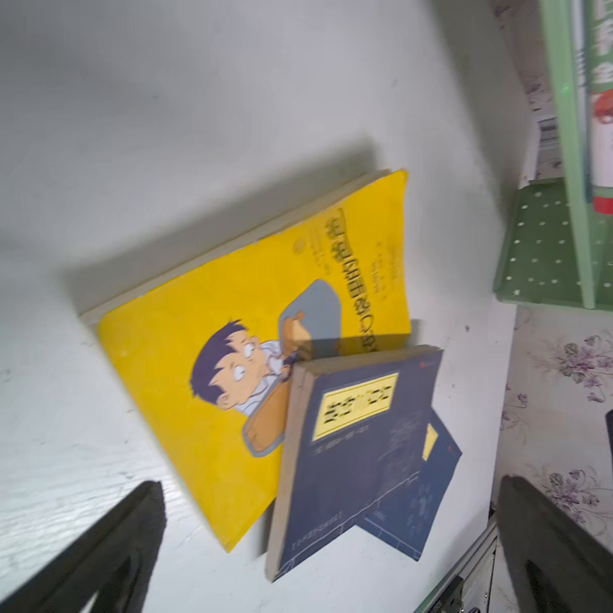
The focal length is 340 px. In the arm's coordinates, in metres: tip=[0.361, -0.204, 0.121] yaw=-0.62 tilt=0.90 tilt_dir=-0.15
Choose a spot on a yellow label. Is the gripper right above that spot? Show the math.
Yellow label: at (352, 403)
Going straight down, the gripper lands at: (180, 405)
Gap right in the picture ≈ 0.111 m
Gap up in the picture ≈ -0.029 m
Picture right, in the arm's axes = (cos(yaw), sin(yaw)) = (cos(-0.62), sin(-0.62)) = (0.814, -0.581)
Picture up, in the arm's axes = (-sin(yaw), cos(yaw)) = (0.581, 0.814)
Move = gap right × picture right + gap up × picture up = 0.111 × (0.814, -0.581) + (-0.029) × (0.581, 0.814) = (0.074, -0.088) m
Target = tip + move = (0.361, -0.204) + (0.074, -0.088) = (0.435, -0.292) m
Distance to move = √(0.074² + (-0.088)²) = 0.115 m
Lined up (within 0.02 m)? 0.115 ≥ 0.02, so no
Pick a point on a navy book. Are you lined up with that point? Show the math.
Navy book: at (400, 522)
Going straight down, the gripper lands at: (180, 405)
Gap right in the picture ≈ 0.220 m
Gap up in the picture ≈ -0.184 m
Picture right, in the arm's axes = (cos(yaw), sin(yaw)) = (cos(-0.62), sin(-0.62)) = (0.814, -0.581)
Picture up, in the arm's axes = (-sin(yaw), cos(yaw)) = (0.581, 0.814)
Move = gap right × picture right + gap up × picture up = 0.220 × (0.814, -0.581) + (-0.184) × (0.581, 0.814) = (0.072, -0.278) m
Target = tip + move = (0.361, -0.204) + (0.072, -0.278) = (0.433, -0.482) m
Distance to move = √(0.072² + (-0.278)²) = 0.287 m
Lined up (within 0.02 m)? 0.287 ≥ 0.02, so no
